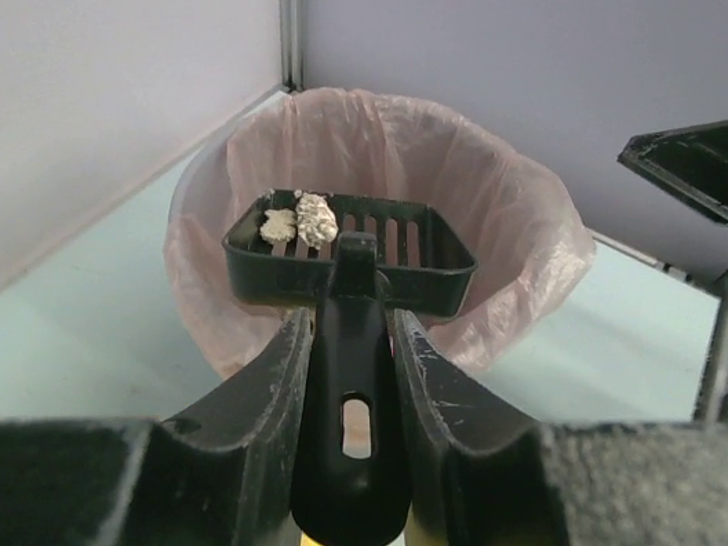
what is distance between the spot at (69, 144) and the spot at (84, 37)
(in centimetres) Roughly is fine. Just the number.
Answer:
12
Looking at this photo, what's the depth of the spot at (378, 532) in centimetres? Roughly is fine. Just the number.
Answer:
9
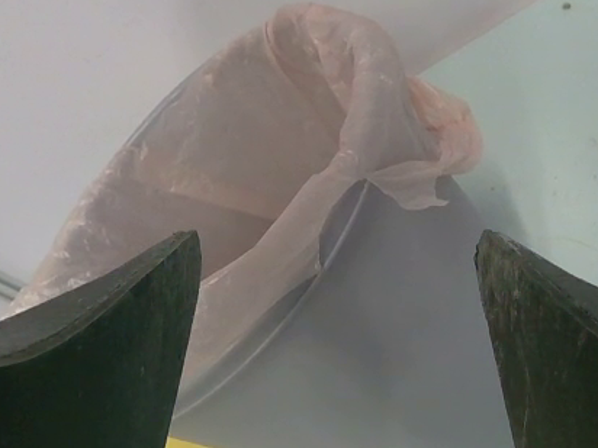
what is distance between the spot at (354, 221) and the spot at (10, 208)
(in centimetres) Roughly is fine. Just the number.
Answer:
84
Looking at this photo, what's the depth of the spot at (227, 129) in centimetres? Roughly is fine. Just the number.
Answer:
39
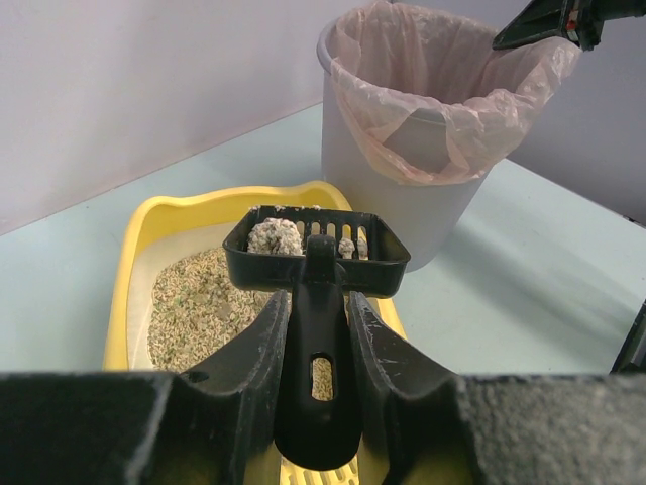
what is distance between the spot at (408, 408) and the spot at (220, 226)
(in centimetres) Roughly is fine. Just the number.
Answer:
46
Looking at this photo, what's the depth of the spot at (293, 44) in centimetres? Roughly is fine. Just the number.
Answer:
76
